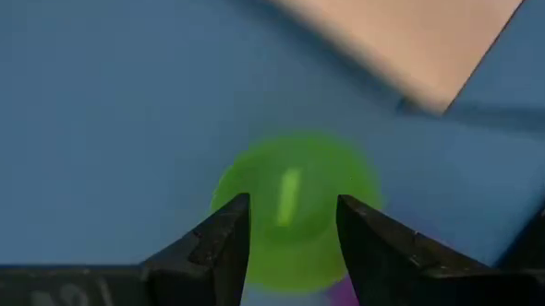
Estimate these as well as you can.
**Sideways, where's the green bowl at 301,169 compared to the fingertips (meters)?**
0.017m right

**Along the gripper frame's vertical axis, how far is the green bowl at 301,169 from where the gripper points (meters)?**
0.036m down

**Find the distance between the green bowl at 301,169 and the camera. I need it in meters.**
approximately 0.232m

